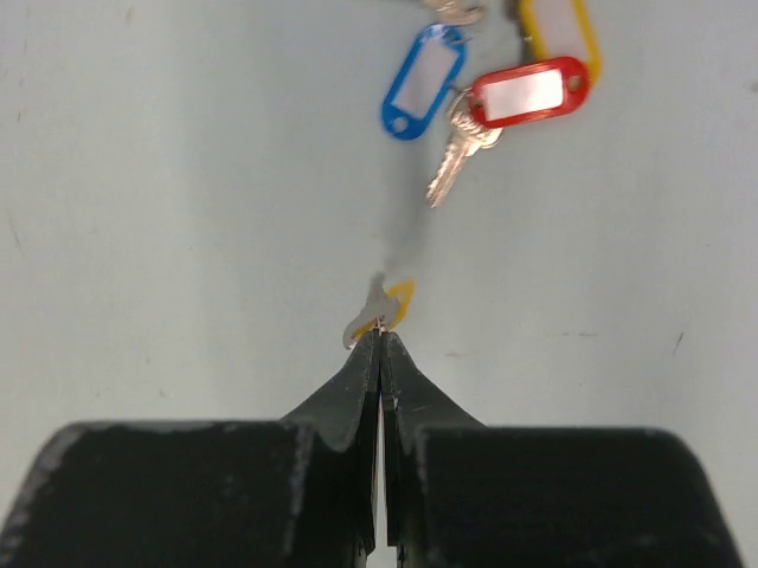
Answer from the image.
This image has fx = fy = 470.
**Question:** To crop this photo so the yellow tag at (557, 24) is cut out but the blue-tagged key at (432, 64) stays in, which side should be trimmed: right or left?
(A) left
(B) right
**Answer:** (B) right

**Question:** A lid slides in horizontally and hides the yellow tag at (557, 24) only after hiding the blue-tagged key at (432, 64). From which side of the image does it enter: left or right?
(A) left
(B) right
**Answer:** (A) left

